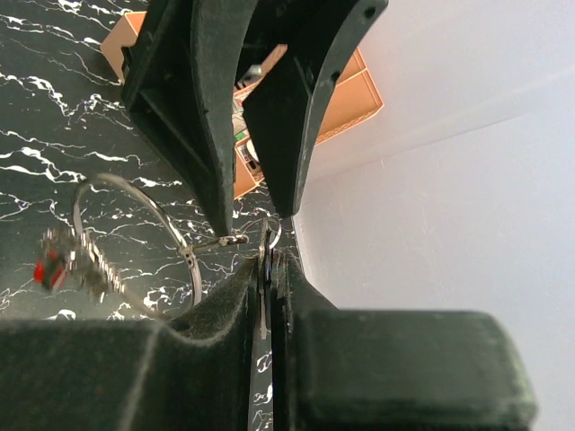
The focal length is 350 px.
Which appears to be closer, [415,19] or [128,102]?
[128,102]

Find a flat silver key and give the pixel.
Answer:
(261, 301)

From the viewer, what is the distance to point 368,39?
0.755m

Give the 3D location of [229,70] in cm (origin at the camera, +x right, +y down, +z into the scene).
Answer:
(-2.2, -5.6, 13.4)

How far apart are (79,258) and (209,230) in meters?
0.227

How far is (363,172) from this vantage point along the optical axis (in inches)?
30.32

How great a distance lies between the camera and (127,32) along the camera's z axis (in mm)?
528

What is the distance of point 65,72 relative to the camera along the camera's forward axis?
51.3cm

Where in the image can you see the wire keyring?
(170, 224)

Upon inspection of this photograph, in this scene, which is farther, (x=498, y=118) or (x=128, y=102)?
(x=498, y=118)

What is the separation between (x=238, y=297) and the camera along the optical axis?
9.6 centimetres

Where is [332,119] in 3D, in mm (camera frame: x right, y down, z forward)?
(99, -219, 782)

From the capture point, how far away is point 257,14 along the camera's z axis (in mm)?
148

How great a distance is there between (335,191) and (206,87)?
2.268 feet

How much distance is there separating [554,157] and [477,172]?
115 millimetres

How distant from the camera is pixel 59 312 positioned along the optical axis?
432 millimetres

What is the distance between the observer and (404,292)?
2.362 feet

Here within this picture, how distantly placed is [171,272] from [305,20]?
1.575 ft

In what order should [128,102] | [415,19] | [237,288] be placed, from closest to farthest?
[237,288], [128,102], [415,19]
